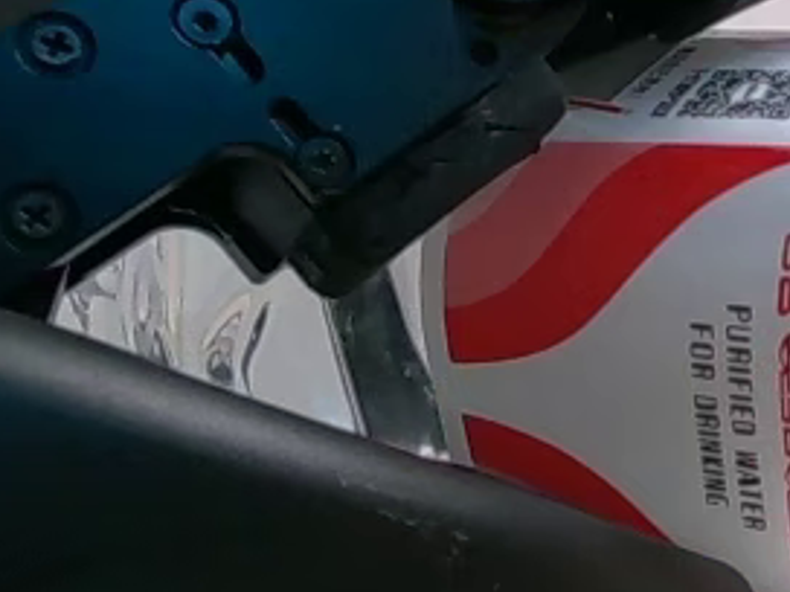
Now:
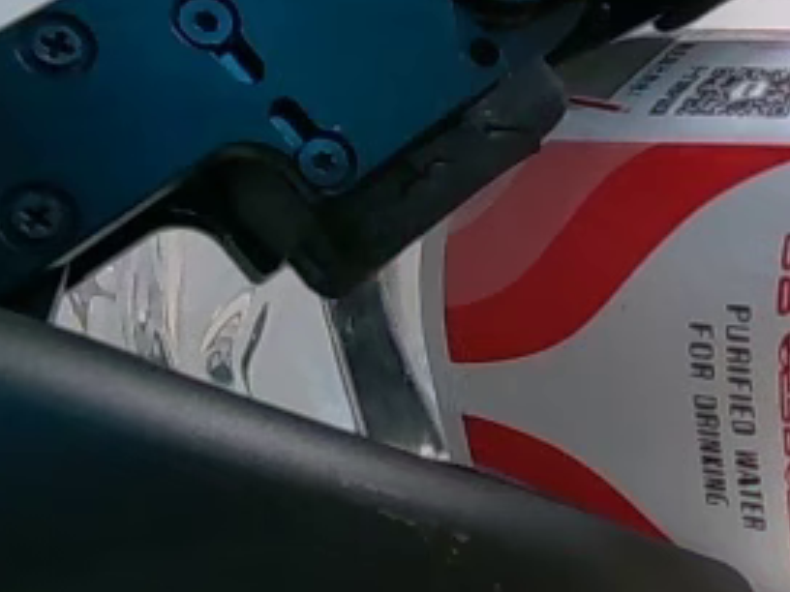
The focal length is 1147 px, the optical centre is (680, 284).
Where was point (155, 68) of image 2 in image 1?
on the gripper
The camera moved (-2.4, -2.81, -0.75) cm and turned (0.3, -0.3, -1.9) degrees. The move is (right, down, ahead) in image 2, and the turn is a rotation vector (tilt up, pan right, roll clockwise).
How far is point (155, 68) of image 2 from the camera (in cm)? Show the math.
Same point in image 1: it moves with the camera, so can't triangulate
Estimated depth ~ 7.3 cm
